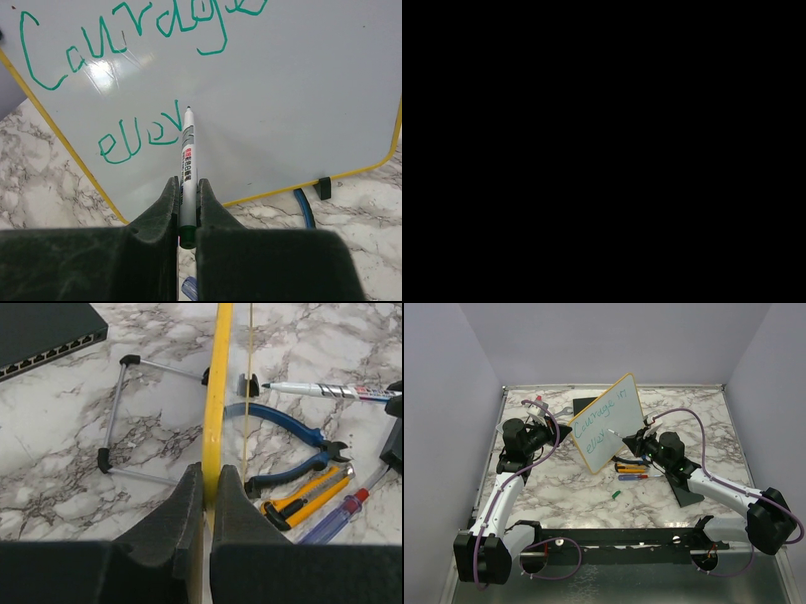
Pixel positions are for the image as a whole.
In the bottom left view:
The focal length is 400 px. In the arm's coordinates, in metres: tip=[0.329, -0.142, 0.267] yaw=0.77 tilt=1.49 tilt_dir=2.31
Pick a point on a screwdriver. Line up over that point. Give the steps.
Screwdriver: pixel (339, 515)
Spot straight below the gripper: (214, 474)
Error right in the image ≈ 0.221 m
Error up in the image ≈ 0.101 m (measured parallel to the ground, though from here the point appears below the landing spot)
Image right, in the arm's axes = (cos(yaw), sin(yaw)) = (cos(0.77), sin(0.77)) = (0.718, 0.696)
Image up, in the arm's axes = (-sin(yaw), cos(yaw)) = (-0.696, 0.718)
Move = error right * image right + error up * image up = 0.221 * (0.718, 0.696) + 0.101 * (-0.696, 0.718) = (0.088, 0.226) m
New position = tip + move = (0.329, -0.142) + (0.088, 0.226) = (0.417, 0.084) m
Length of the move = sqrt(0.088^2 + 0.226^2) = 0.243 m
Lined up to begin with (within 0.02 m)? 0.243 >= 0.02, so no
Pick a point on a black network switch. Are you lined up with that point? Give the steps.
Black network switch: pixel (7, 329)
Spot straight below the gripper: (214, 474)
Error right in the image ≈ -0.164 m
Error up in the image ≈ 0.246 m
Image right, in the arm's axes = (cos(yaw), sin(yaw)) = (cos(0.77), sin(0.77)) = (0.718, 0.696)
Image up, in the arm's axes = (-sin(yaw), cos(yaw)) = (-0.696, 0.718)
Move = error right * image right + error up * image up = -0.164 * (0.718, 0.696) + 0.246 * (-0.696, 0.718) = (-0.289, 0.062) m
New position = tip + move = (0.329, -0.142) + (-0.289, 0.062) = (0.040, -0.080) m
Length of the move = sqrt((-0.289)^2 + 0.062^2) = 0.296 m
Lined up (within 0.02 m)? 0.296 >= 0.02, so no
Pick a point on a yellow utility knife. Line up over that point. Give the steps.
Yellow utility knife: pixel (309, 495)
Spot straight below the gripper: (214, 474)
Error right in the image ≈ 0.181 m
Error up in the image ≈ 0.118 m (measured parallel to the ground, though from here the point appears below the landing spot)
Image right, in the arm's axes = (cos(yaw), sin(yaw)) = (cos(0.77), sin(0.77)) = (0.718, 0.696)
Image up, in the arm's axes = (-sin(yaw), cos(yaw)) = (-0.696, 0.718)
Move = error right * image right + error up * image up = 0.181 * (0.718, 0.696) + 0.118 * (-0.696, 0.718) = (0.048, 0.211) m
New position = tip + move = (0.329, -0.142) + (0.048, 0.211) = (0.377, 0.069) m
Length of the move = sqrt(0.048^2 + 0.211^2) = 0.216 m
Lined up to begin with (within 0.02 m)? 0.216 >= 0.02, so no
